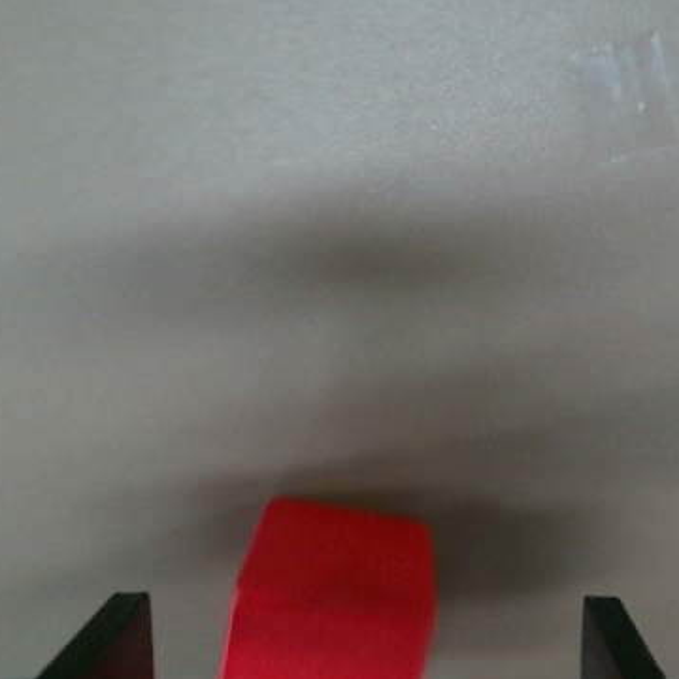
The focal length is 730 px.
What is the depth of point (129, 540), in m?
0.217
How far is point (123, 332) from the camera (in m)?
0.203
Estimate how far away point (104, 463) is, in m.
0.211
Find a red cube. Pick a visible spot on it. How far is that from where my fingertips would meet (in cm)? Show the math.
Where the fingertips would meet: pixel (369, 612), depth ~ 16.4 cm
Red cube: pixel (325, 659), depth ~ 17.1 cm
Forward = object depth - fingertip depth = 17.1 - 16.4 = 0.7 cm
Right of the fingertips ~ -1.1 cm
Down from the fingertips ~ 1.4 cm
Total distance = sqrt(forward**2 + right**2 + down**2) = sqrt(0.7**2 + (-1.1)**2 + 1.4**2) = 1.9 cm
